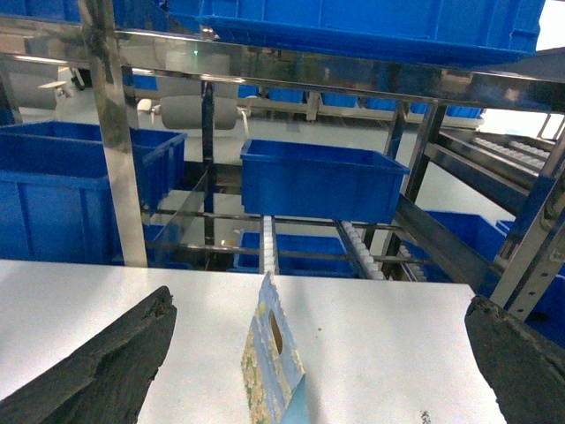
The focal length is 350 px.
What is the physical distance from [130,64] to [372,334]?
1.562 ft

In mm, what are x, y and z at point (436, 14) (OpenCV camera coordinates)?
(167, -232, 399)

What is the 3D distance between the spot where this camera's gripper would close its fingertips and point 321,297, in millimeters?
475

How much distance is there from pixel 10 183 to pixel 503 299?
893 millimetres

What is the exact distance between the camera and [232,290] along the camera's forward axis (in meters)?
0.56

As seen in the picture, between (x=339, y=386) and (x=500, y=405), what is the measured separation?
38.2cm

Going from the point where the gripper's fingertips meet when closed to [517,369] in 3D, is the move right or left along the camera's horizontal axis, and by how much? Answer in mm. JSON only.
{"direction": "right", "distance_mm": 43}

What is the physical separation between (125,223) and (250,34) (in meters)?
0.33

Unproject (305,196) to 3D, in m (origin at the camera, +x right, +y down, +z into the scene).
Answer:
(0.046, -0.062, 0.993)

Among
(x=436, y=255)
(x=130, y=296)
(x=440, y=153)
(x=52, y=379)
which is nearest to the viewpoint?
(x=52, y=379)

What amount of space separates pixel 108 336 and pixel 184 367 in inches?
15.90

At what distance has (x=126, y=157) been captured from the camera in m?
0.48

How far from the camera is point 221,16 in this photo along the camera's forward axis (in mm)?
378

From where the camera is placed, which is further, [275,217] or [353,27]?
[275,217]

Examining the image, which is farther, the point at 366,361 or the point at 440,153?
the point at 440,153

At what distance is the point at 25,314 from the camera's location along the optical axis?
0.48 meters

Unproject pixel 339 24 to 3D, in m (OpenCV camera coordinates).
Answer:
(0.057, -0.223, 0.402)

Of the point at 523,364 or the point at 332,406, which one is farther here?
the point at 332,406

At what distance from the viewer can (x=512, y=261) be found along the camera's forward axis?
0.62 m

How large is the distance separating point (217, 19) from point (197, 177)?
2.955 feet

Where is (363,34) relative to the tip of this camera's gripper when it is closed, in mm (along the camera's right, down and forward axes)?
(74, -230, 295)

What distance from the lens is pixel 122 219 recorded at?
20.91 inches

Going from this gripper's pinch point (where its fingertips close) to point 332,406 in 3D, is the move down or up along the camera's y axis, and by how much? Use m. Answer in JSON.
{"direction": "down", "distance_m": 0.197}

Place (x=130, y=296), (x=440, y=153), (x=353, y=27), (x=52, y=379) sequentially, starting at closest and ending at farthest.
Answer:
(x=52, y=379)
(x=353, y=27)
(x=130, y=296)
(x=440, y=153)

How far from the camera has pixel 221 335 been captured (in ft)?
1.58

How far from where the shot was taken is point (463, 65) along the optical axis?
469 millimetres

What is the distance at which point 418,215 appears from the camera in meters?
1.02
